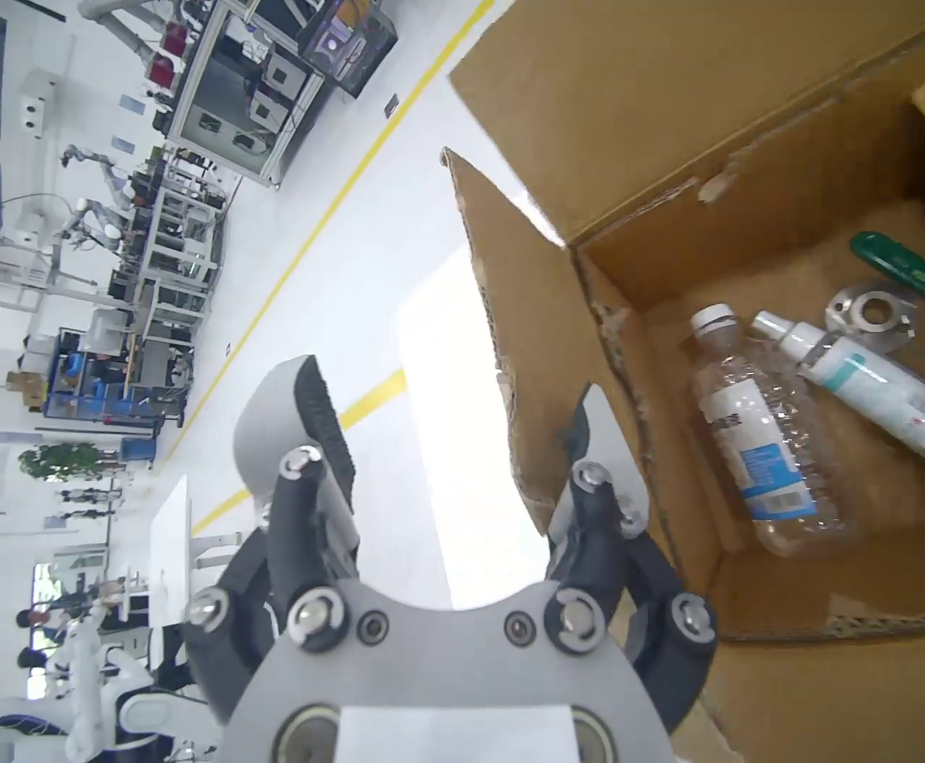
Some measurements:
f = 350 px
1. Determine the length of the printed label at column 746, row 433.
About 9.2 cm.
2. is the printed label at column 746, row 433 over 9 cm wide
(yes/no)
No.
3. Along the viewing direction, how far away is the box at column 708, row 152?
About 17.9 cm.
